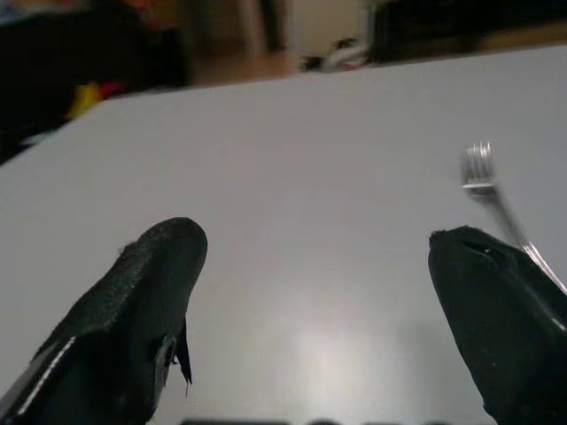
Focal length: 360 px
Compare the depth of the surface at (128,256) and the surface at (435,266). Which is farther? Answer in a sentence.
The surface at (435,266) is farther.
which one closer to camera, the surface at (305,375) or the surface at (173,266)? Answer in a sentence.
The surface at (173,266) is closer.
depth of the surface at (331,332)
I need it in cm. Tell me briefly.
19.7 centimetres or so.
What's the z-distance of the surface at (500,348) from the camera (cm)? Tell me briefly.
Roughly 7.0 centimetres from the viewpoint.
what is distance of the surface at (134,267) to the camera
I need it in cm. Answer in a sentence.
That's 7.0 centimetres.
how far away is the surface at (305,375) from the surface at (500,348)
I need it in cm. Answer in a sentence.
I'd say 12.7 centimetres.
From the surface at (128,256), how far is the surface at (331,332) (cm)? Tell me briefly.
approx 14.6 centimetres
